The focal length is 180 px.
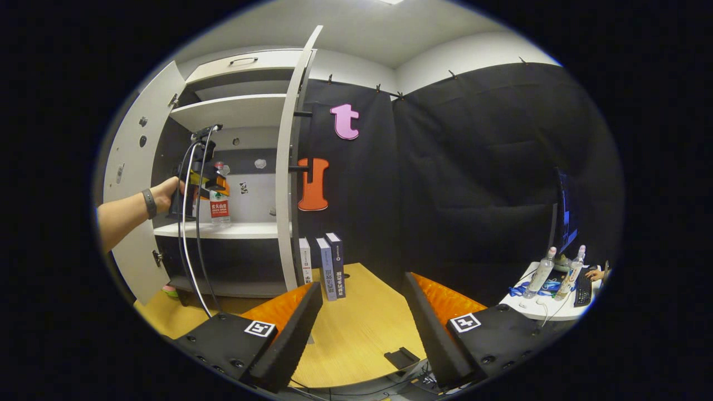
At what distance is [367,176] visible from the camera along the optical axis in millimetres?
1014

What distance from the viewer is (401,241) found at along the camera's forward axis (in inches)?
44.28

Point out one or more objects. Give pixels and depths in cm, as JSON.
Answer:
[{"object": "white cabinet", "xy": [234, 112], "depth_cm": 42.7}]

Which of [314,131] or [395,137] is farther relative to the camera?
[395,137]

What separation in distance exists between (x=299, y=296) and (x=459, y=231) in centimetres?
94.2

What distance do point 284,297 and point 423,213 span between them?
1010 millimetres

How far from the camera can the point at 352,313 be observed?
0.541 metres

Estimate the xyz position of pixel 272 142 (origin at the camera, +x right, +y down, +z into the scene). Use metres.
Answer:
(-0.376, -0.312, 0.684)

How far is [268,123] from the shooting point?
60.4cm

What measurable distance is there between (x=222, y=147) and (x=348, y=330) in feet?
3.150

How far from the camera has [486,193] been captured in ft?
2.379

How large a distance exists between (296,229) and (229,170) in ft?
1.665

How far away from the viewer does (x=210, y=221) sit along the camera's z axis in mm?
588

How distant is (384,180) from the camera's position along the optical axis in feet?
3.474

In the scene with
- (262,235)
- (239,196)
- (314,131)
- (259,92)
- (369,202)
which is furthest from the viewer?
(369,202)

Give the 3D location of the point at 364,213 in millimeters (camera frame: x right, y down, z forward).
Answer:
(42, 57, 1027)

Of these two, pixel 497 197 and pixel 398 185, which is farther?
pixel 398 185

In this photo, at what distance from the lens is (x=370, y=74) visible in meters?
1.577
